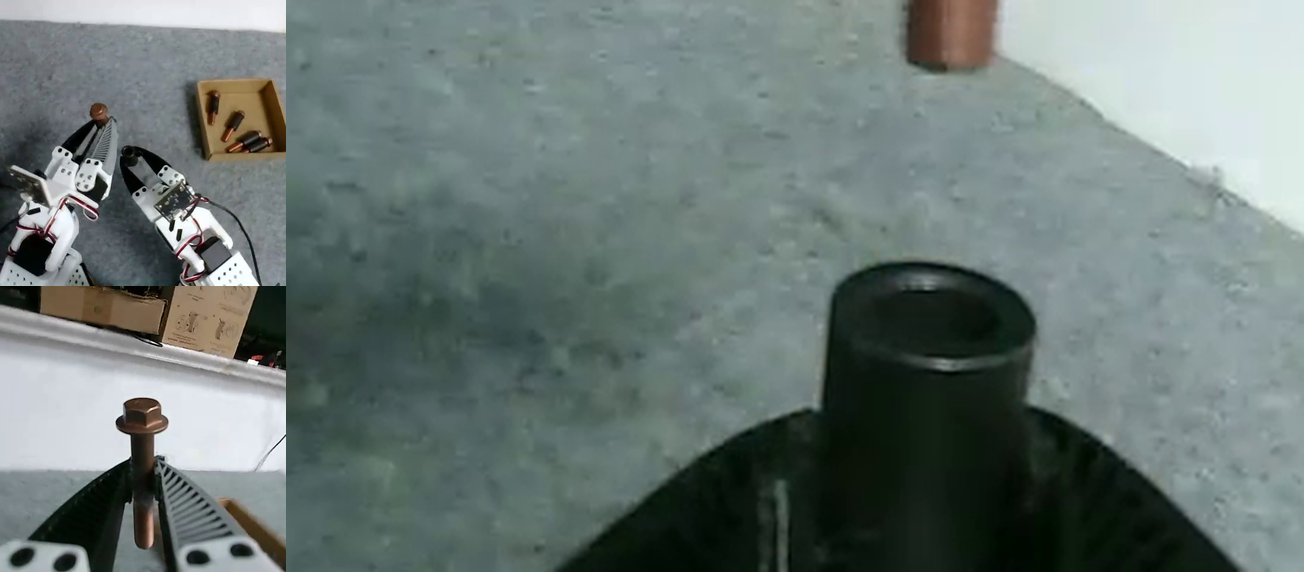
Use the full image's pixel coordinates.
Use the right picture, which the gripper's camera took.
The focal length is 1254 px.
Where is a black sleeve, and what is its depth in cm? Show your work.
Location: (923, 467)
Opposite edges: (811, 450), (1022, 499)
Size in the image = √((1022 − 811)² + (499 − 450)²) = 217 px
Real size ≈ 2.0 cm
Distance = focal length × real size / size in the image = 1254 × 2.0 / 217 = 11.6 cm
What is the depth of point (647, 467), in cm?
29.7
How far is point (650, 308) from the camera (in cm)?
34.8
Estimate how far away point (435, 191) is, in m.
0.367
